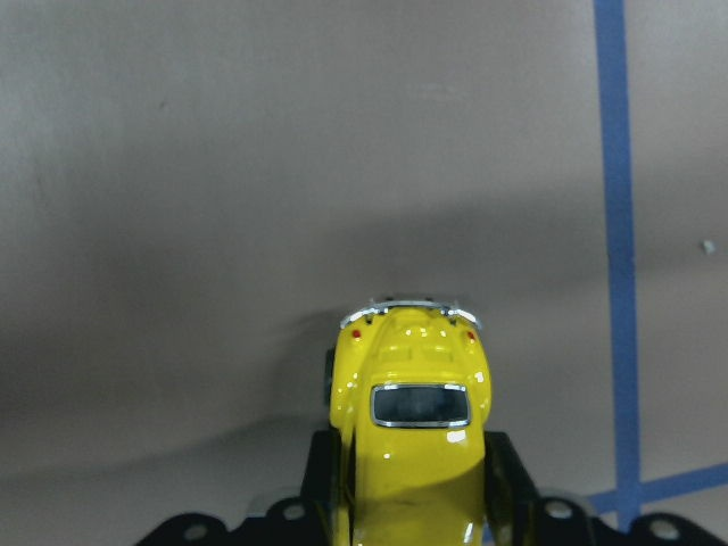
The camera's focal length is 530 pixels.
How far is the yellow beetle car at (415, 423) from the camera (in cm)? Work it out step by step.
Actual span ≈ 4.1 cm
Opposite edges: (330, 423), (484, 423)
Span in the image = 484 - 330 = 154 px
Distance = focal length · actual span / span in the image = 530 · 4.1 / 154 = 14.1 cm
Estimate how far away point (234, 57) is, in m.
0.152
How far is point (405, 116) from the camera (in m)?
0.161
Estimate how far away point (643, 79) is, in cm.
16.8
